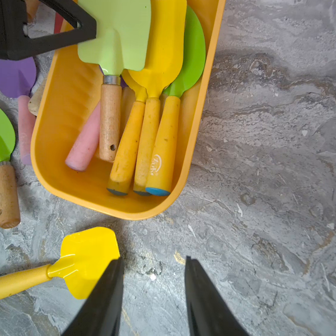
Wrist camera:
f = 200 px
What's the lateral misalignment of the yellow shovel at x=83, y=261 relative to the jaws? Use m. Number only. Positive means left.
=> +0.090
Which way, up or down in the wrist camera picture, should the jaws move so they point straight at the storage box at x=55, y=104?
=> up
What lateral and vertical jog brings the TCP onto the line toward the light-green shovel at x=117, y=22? Use m. Number only. Positive means left and down.
=> +0.041, -0.113
